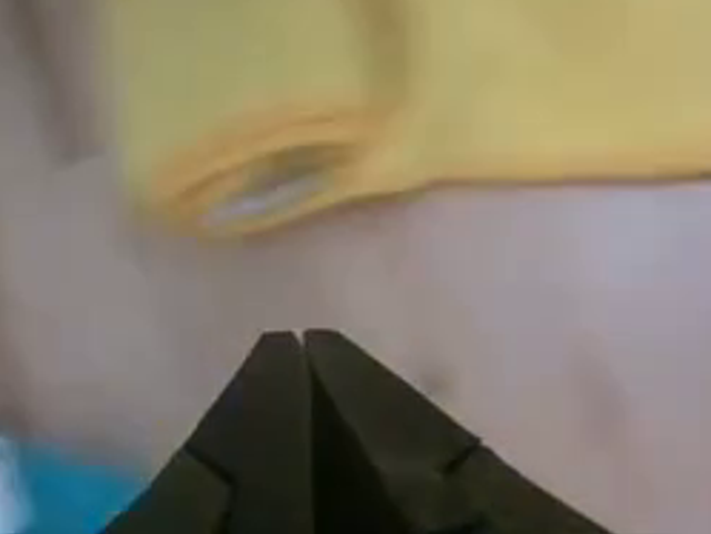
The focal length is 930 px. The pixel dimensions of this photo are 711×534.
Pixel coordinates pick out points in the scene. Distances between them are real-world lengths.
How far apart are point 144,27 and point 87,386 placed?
8.6 centimetres

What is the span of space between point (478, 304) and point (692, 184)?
2.07 inches

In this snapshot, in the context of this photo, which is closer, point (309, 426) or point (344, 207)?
point (309, 426)

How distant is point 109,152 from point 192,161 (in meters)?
0.02

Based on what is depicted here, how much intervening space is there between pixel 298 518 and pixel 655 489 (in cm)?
15.8

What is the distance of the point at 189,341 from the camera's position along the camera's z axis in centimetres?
21.0

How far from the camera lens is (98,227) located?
0.699ft

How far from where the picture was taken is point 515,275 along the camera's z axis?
0.695ft

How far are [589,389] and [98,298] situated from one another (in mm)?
110

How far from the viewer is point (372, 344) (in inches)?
8.29

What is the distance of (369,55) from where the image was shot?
0.688ft

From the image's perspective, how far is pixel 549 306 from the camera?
211mm

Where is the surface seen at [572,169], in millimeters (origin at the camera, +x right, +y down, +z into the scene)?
(46, -22, 213)

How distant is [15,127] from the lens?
21.5cm

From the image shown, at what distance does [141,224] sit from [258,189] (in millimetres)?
29

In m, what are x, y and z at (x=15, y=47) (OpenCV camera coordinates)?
(-0.084, -0.055, 0.217)

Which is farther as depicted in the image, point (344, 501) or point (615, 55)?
point (615, 55)

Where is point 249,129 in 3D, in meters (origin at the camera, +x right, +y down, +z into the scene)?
(-0.024, -0.030, 0.204)

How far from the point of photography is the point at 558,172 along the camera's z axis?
21.3 centimetres

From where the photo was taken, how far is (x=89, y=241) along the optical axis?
0.697 feet
